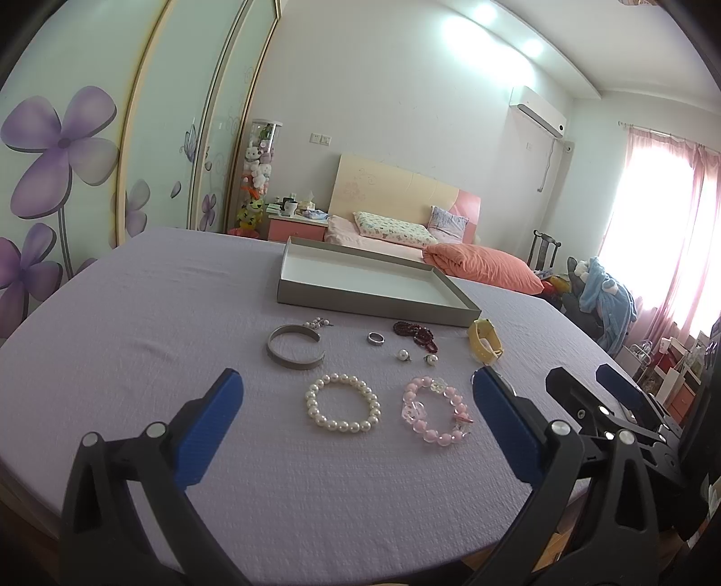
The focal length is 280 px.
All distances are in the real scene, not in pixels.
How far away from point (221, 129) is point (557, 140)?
143.95 inches

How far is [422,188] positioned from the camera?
94.84 inches

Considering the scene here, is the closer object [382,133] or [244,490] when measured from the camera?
[244,490]

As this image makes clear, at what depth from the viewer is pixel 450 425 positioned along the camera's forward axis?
241 millimetres

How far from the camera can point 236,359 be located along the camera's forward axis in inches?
9.86

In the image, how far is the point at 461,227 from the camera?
251.2 cm

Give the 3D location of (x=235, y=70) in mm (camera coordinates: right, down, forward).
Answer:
(-807, -1447, 1219)

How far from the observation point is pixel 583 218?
228.2 centimetres

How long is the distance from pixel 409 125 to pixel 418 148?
0.238 metres

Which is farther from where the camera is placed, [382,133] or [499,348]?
[382,133]

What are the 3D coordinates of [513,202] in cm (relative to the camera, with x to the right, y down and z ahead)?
(178.6, -105.6, 271.9)

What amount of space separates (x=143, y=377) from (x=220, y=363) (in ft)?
0.262

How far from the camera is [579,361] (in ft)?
1.446

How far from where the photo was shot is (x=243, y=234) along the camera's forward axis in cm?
199.4

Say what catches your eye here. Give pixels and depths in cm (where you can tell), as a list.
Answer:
- empty grey tray (361, 303): 38.6 cm
- ring (375, 338)
- grey cuff (295, 346): 29.6 cm
- white pearl bracelet (343, 409)
- yellow watch (485, 345)
- pink bead bracelet (436, 417)

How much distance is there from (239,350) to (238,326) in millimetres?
44

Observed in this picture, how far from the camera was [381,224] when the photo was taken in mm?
2137

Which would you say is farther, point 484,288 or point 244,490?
point 484,288
